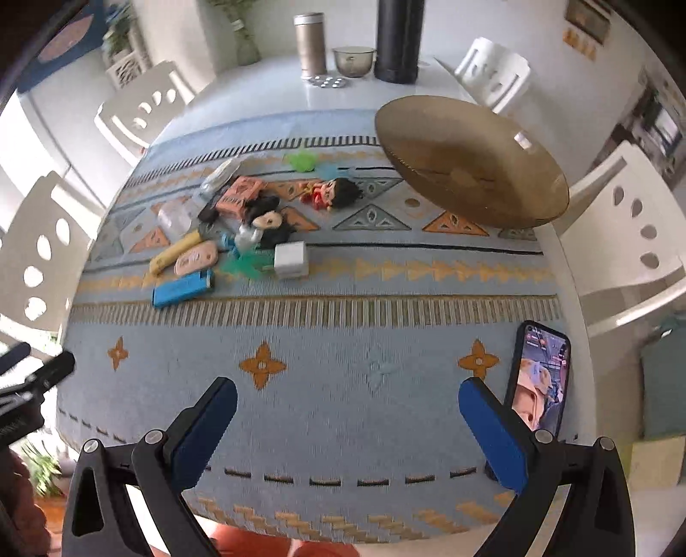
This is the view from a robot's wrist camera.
### How far does the spot at <446, 474> lie from the point of view of this shot? A rough figure will do.
18 cm.

### Say the depth of the woven tray at <467, 163>. A rough figure will do.
33 cm.

### Do you think the spot at <376, 174> or the blue lighter at <183, 289> is closer to the camera?
The blue lighter at <183, 289>.

### Depth to the spot at <212, 504>, please. A rough figure will do.
17 cm.

